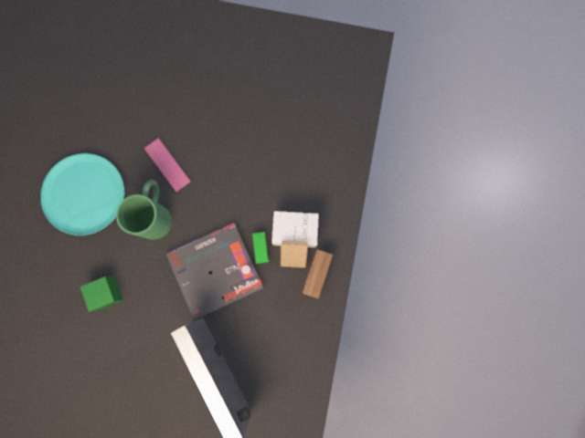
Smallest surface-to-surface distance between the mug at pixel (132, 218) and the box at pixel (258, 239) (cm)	16.0
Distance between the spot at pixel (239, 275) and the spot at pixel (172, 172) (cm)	24.2
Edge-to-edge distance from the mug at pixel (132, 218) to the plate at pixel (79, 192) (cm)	3.2
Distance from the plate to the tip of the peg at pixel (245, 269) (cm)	1.2
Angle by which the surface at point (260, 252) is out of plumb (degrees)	90
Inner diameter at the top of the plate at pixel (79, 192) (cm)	15.8
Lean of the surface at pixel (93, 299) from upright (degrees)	90
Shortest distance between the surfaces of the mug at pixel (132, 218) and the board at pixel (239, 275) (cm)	3.5
